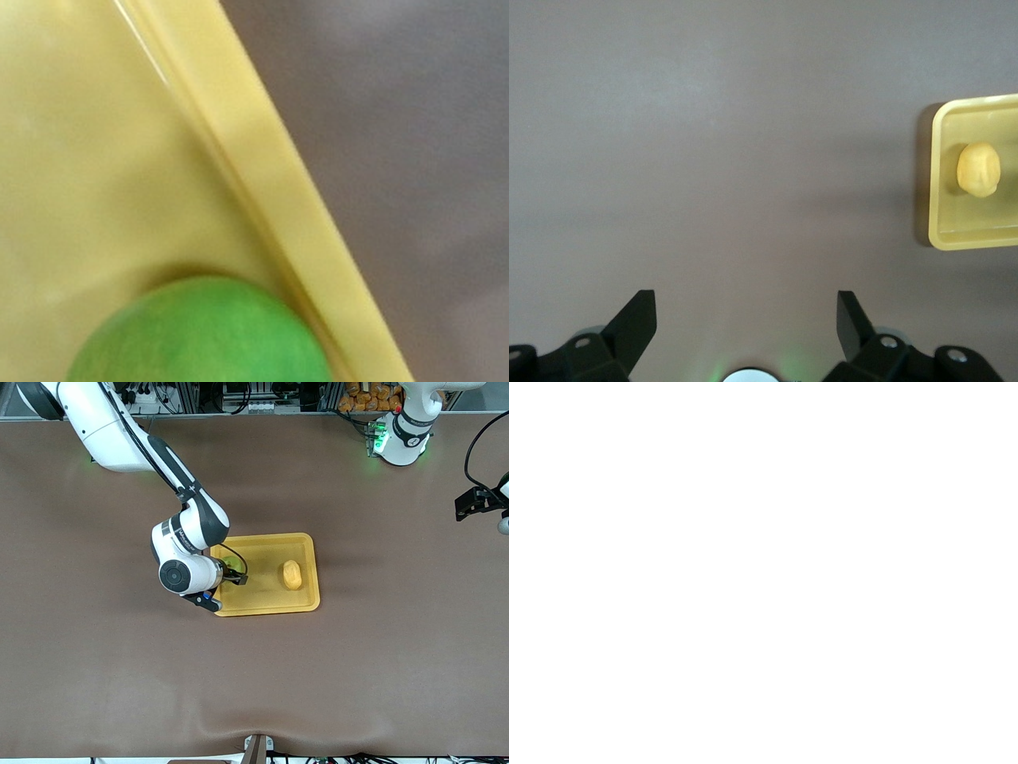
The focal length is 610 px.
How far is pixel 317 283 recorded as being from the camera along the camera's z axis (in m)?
0.159

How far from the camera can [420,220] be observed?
18.9cm

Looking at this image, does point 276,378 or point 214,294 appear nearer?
point 276,378

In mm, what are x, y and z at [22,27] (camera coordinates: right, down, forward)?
(-59, -42, 154)

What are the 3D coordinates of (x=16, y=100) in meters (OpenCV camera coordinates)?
(-0.065, -0.025, 0.163)

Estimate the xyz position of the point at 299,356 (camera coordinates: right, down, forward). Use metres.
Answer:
(0.012, 0.043, 0.157)

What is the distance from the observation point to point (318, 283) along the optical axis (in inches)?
6.27

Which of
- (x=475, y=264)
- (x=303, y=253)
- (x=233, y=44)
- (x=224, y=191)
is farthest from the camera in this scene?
(x=475, y=264)

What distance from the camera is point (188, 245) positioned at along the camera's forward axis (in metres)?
0.188

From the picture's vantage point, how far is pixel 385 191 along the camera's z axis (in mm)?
184

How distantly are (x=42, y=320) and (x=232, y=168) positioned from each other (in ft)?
0.333

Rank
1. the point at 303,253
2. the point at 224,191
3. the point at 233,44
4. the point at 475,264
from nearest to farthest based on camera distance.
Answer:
the point at 233,44 → the point at 303,253 → the point at 224,191 → the point at 475,264

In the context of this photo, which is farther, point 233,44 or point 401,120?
point 401,120

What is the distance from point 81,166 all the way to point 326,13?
0.259 feet

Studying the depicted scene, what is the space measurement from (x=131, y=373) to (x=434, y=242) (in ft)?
0.333

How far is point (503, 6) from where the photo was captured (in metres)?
0.160

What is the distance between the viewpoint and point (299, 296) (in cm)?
16.9

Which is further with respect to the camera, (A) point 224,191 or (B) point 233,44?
(A) point 224,191

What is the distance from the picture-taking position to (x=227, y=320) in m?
0.158

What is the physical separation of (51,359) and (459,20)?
0.169m

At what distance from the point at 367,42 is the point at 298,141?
0.032 meters

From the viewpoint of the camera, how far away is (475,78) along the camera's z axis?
16.8 cm

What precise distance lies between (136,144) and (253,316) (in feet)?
0.189
